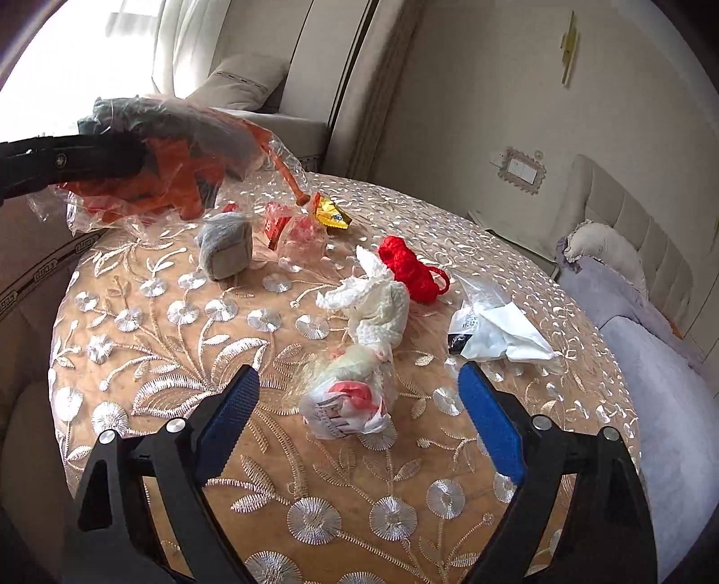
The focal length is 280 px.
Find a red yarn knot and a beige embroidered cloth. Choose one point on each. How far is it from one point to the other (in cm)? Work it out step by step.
Red yarn knot: at (408, 270), depth ≈ 23.3 cm
Beige embroidered cloth: at (405, 503), depth ≈ 11.1 cm
Difference across the image ≈ 12.9 cm
Depth difference = 23.3 − 11.1 = 12.2 cm
Total distance = √(difference across the image² + depth difference²) = √(12.9² + 12.2²) = 17.8 cm
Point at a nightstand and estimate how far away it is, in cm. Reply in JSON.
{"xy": [500, 230], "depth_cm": 116.9}
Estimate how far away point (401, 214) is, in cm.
49.7
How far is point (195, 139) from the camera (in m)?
0.096
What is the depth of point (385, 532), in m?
0.096
